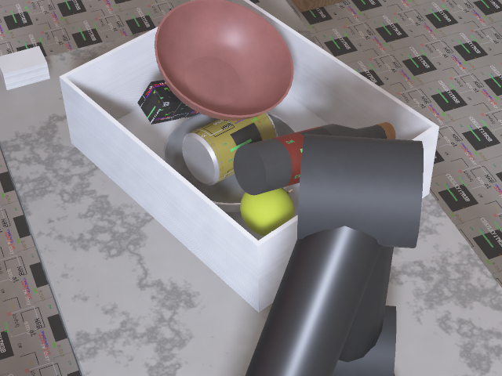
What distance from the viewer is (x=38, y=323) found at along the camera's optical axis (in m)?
2.220

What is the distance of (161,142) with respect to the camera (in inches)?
57.38

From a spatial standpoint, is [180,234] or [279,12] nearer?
[180,234]

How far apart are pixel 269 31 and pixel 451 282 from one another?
1.360 ft

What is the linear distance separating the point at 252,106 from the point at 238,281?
0.839ft

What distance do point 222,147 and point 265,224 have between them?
136mm

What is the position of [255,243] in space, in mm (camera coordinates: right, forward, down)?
(5, 1167, 62)

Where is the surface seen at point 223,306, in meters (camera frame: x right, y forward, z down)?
(-0.033, 1.256, 0.143)

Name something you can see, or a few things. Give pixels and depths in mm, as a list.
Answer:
- block [23, 68]: 1535 mm
- can [221, 146]: 1329 mm

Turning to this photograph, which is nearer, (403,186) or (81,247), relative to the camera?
(403,186)

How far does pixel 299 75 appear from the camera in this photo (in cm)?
147.8

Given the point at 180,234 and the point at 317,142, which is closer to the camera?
the point at 317,142

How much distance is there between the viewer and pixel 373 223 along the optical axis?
84.3 centimetres

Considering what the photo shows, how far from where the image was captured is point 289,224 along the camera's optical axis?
1.186m

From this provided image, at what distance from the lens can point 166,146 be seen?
1.381m

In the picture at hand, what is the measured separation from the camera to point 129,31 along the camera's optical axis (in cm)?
294.1

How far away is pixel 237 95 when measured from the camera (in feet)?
4.582

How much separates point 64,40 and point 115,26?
0.495 feet
